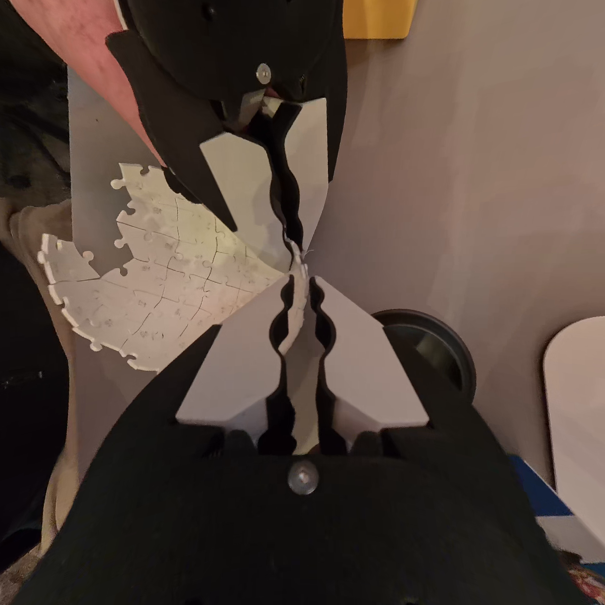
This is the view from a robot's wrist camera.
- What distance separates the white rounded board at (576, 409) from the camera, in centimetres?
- ~14.8 cm.
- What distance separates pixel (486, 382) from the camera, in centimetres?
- ~16.4 cm.
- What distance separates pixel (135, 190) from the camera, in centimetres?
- ~16.8 cm.
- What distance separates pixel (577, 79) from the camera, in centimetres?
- ~15.0 cm.
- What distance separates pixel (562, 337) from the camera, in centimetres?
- ~15.0 cm.
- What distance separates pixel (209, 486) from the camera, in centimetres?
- ~4.8 cm.
